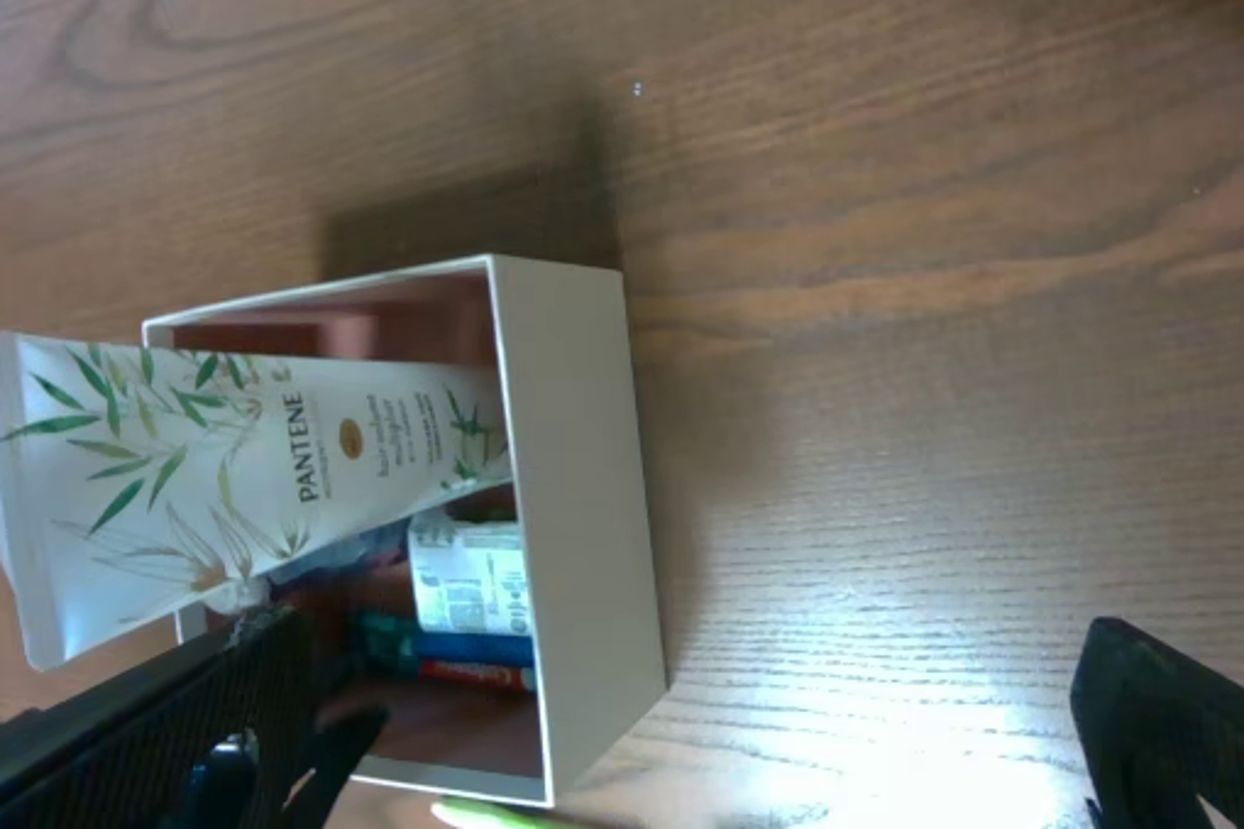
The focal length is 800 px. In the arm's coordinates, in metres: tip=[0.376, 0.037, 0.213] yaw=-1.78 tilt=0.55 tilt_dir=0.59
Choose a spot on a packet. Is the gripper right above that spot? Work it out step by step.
Packet: pixel (189, 463)
Where the gripper would land: (926, 451)
Gap right in the picture ≈ -0.167 m
Gap up in the picture ≈ 0.007 m
Picture right, in the arm's axes = (cos(yaw), sin(yaw)) = (cos(-1.78), sin(-1.78)) = (-0.208, -0.978)
Picture up, in the arm's axes = (-sin(yaw), cos(yaw)) = (0.978, -0.208)
Move = gap right × picture right + gap up × picture up = -0.167 × (-0.208, -0.978) + 0.007 × (0.978, -0.208) = (0.042, 0.162) m
Goal = tip + move = (0.376, 0.037) + (0.042, 0.162) = (0.418, 0.199) m
Distance to move = √(0.042² + 0.162²) = 0.167 m
Lined up (within 0.02 m)? 0.167 ≥ 0.02, so no
